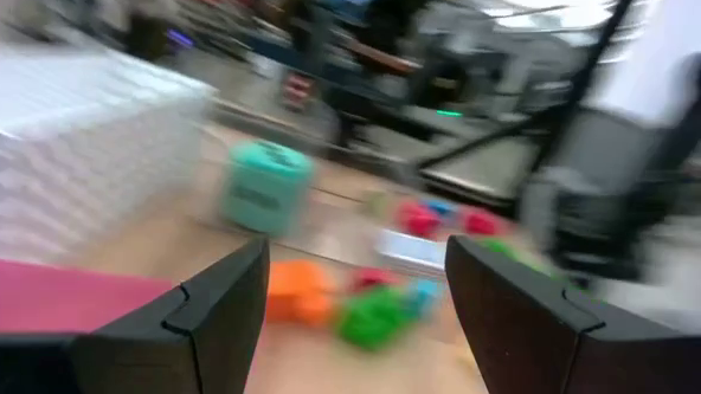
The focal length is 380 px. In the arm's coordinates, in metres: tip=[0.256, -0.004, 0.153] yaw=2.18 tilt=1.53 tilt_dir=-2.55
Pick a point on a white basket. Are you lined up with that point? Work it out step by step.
White basket: at (71, 139)
Spot straight below the gripper: below the picture
Gap right in the picture: about -0.176 m
Gap up in the picture: about 0.165 m
Picture right, in the arm's axes = (cos(yaw), sin(yaw)) = (cos(2.18), sin(2.18)) = (-0.572, 0.820)
Picture up, in the arm's axes = (-sin(yaw), cos(yaw)) = (-0.820, -0.572)
Move = gap right * picture right + gap up * picture up = -0.176 * (-0.572, 0.820) + 0.165 * (-0.820, -0.572) = (-0.035, -0.239) m
Goal = tip + move = (0.256, -0.004) + (-0.035, -0.239) = (0.221, -0.243) m
Distance to move = sqrt((-0.035)^2 + (-0.239)^2) = 0.242 m
Lined up (within 0.02 m)? 0.242 >= 0.02, so no
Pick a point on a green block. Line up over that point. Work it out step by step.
Green block: at (374, 316)
Spot straight below the gripper: below the picture
Gap right in the picture: about 0.081 m
Gap up in the picture: about 0.164 m
Picture right, in the arm's axes = (cos(yaw), sin(yaw)) = (cos(2.18), sin(2.18)) = (-0.572, 0.820)
Picture up, in the arm's axes = (-sin(yaw), cos(yaw)) = (-0.820, -0.572)
Move = gap right * picture right + gap up * picture up = 0.081 * (-0.572, 0.820) + 0.164 * (-0.820, -0.572) = (-0.181, -0.027) m
Goal = tip + move = (0.256, -0.004) + (-0.181, -0.027) = (0.075, -0.031) m
Distance to move = sqrt((-0.181)^2 + (-0.027)^2) = 0.183 m
Lined up before the move (within 0.02 m)? 0.183 >= 0.02, so no
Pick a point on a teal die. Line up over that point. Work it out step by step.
Teal die: at (269, 180)
Spot straight below the gripper: below the picture
Gap right in the picture: about -0.039 m
Gap up in the picture: about 0.282 m
Picture right, in the arm's axes = (cos(yaw), sin(yaw)) = (cos(2.18), sin(2.18)) = (-0.572, 0.820)
Picture up, in the arm's axes = (-sin(yaw), cos(yaw)) = (-0.820, -0.572)
Move = gap right * picture right + gap up * picture up = -0.039 * (-0.572, 0.820) + 0.282 * (-0.820, -0.572) = (-0.209, -0.193) m
Goal = tip + move = (0.256, -0.004) + (-0.209, -0.193) = (0.047, -0.197) m
Distance to move = sqrt((-0.209)^2 + (-0.193)^2) = 0.284 m
Lined up before the move (within 0.02 m)? 0.284 >= 0.02, so no
